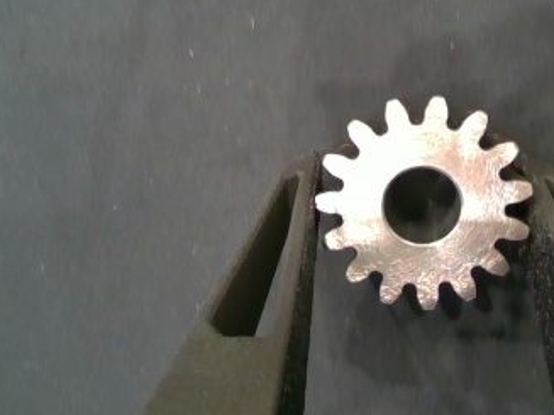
Input: Of the two, point x=195, y=278 and the point seen at x=424, y=207, which is closest to the camera? Return JSON.
Output: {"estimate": "point seen at x=424, y=207"}
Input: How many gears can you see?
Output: You can see one gear.
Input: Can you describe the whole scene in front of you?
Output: You are looking at a plain, dark grey surface with a few pale specks on it. On the right side, a silvery toothed gear is positioned between two dark gripper fingers, and the finger to its left has a long opening through it. The rest of the surface is clear.
Input: depth from camera for point x=207, y=200
(in cm) No need to be exact. Return JSON.
Output: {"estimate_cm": 14}
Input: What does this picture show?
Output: A shiny metal gear with a round hole in its center sits between the dark fingers of your gripper, above a dark grey surface.
Input: Straight-line distance, point x=160, y=332 to the point seen at x=424, y=207? (in cm) No need to be exact. Return JSON.
Output: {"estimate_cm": 8}
